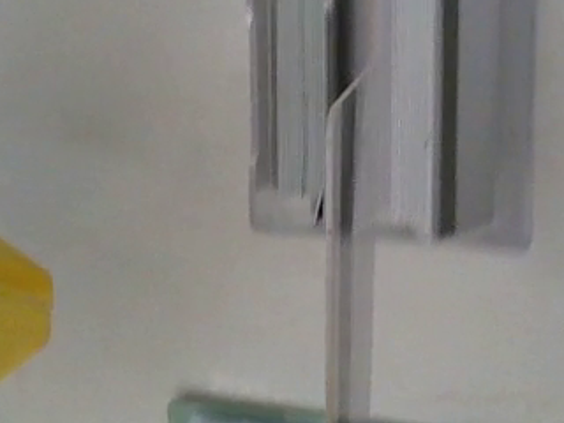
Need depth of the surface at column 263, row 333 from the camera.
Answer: The camera is 305 millimeters from the surface at column 263, row 333.
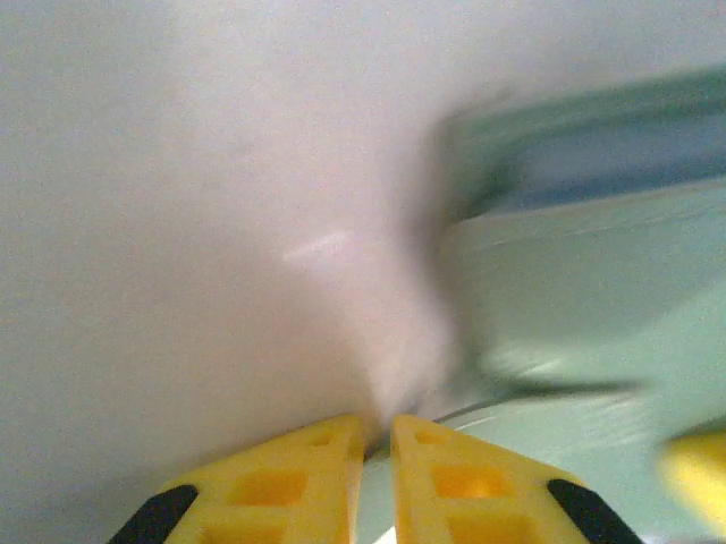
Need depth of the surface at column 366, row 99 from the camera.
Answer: The camera is 68 millimeters from the surface at column 366, row 99.
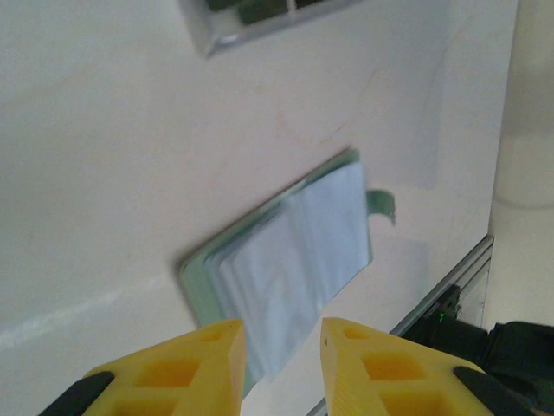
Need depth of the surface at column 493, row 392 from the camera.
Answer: The camera is 55 millimeters from the surface at column 493, row 392.
